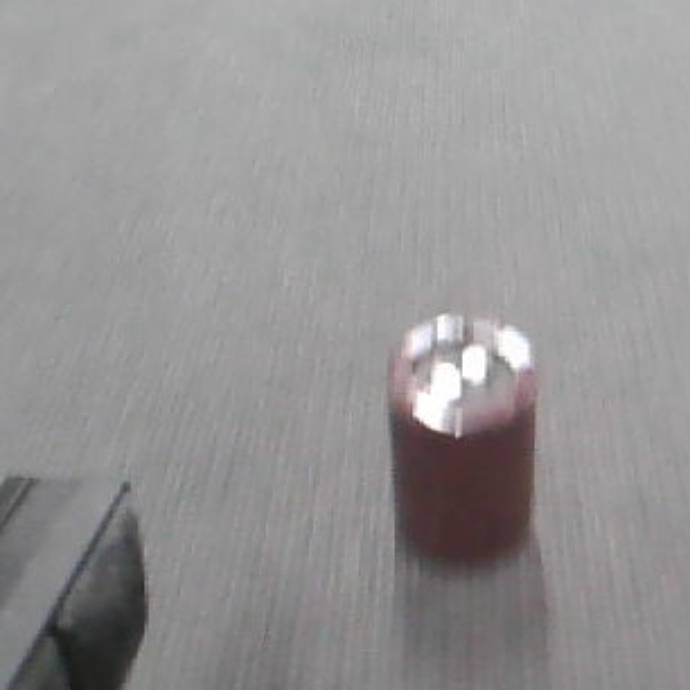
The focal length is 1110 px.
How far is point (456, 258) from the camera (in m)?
0.321
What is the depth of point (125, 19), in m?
0.434
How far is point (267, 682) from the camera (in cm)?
20.7
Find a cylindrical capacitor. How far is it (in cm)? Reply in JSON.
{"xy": [463, 438], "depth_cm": 21.1}
